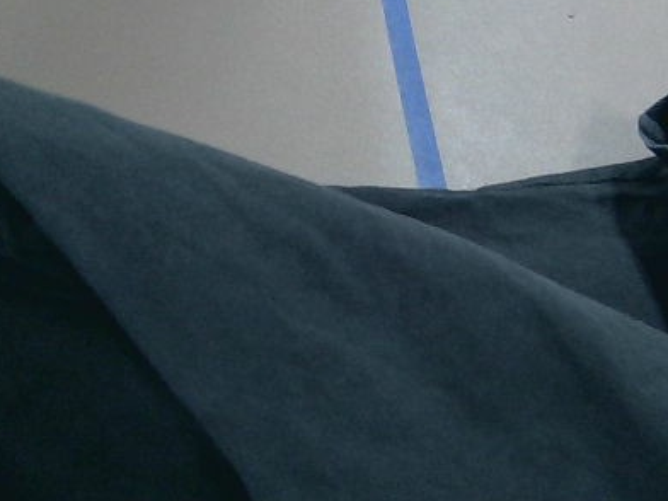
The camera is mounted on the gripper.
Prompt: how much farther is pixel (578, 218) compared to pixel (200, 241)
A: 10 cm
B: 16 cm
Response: A

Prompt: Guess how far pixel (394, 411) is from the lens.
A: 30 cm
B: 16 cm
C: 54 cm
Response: B

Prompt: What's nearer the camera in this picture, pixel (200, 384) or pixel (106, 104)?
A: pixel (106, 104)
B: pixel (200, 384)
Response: B

